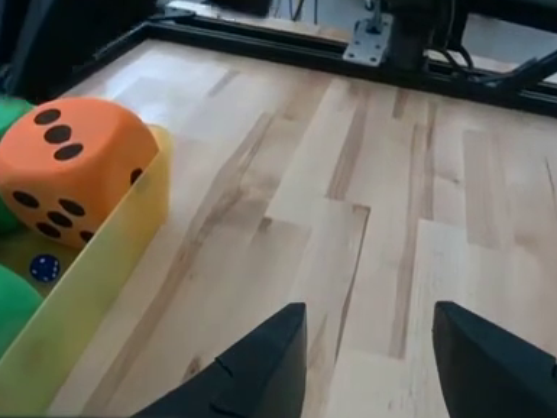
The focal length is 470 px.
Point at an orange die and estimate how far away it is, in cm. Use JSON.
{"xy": [77, 148], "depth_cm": 29.5}
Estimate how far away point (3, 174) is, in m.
0.290
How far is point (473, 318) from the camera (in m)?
0.096
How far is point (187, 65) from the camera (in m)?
0.608
